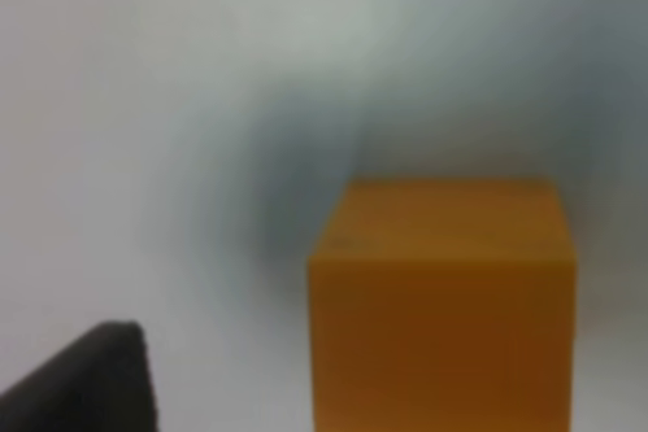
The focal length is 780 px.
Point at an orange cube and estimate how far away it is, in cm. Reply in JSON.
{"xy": [442, 321], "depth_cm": 11.5}
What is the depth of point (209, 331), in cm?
16.0
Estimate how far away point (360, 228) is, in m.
0.127
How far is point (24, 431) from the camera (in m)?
0.087
